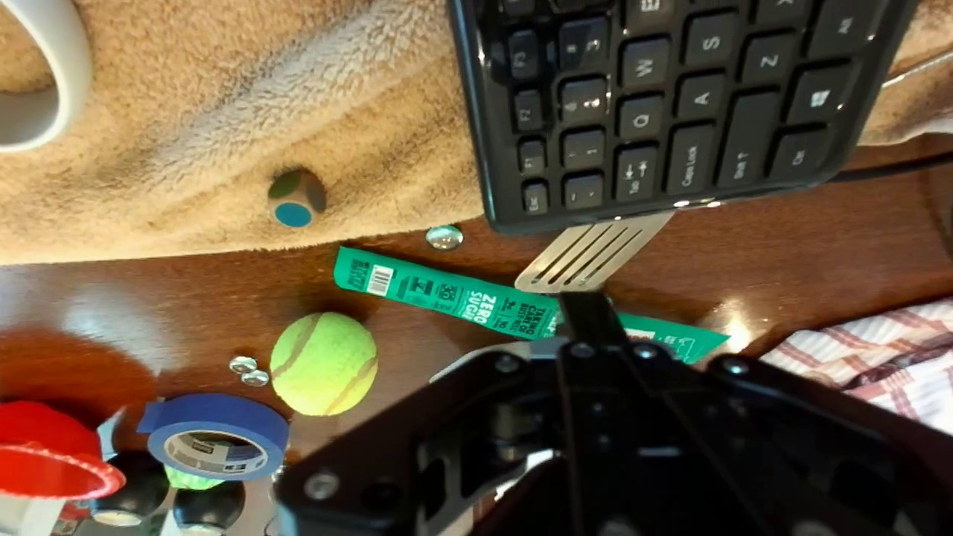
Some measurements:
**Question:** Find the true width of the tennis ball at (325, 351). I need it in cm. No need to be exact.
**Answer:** 6 cm

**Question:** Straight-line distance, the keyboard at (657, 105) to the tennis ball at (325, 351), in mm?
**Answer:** 224 mm

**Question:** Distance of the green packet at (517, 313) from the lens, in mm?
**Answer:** 323 mm

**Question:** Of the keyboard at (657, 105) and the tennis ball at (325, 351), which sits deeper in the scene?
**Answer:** the tennis ball

